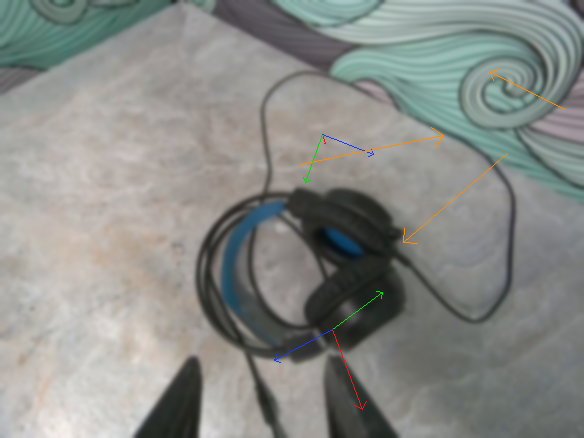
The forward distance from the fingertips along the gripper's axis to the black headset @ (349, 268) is 5.6 in.
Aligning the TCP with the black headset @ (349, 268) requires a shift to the right.
